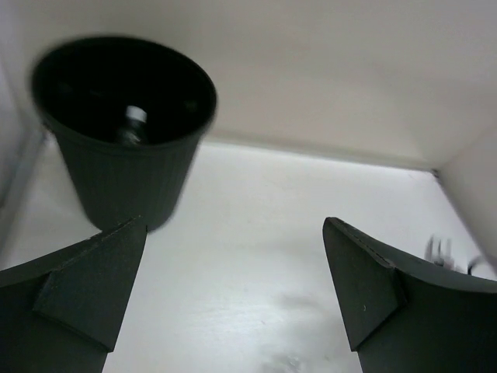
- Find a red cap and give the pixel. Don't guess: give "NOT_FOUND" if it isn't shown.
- NOT_FOUND
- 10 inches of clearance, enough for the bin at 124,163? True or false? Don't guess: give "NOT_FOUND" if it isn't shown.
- true
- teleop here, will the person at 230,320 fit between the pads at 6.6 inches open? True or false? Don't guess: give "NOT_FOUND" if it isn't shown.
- NOT_FOUND
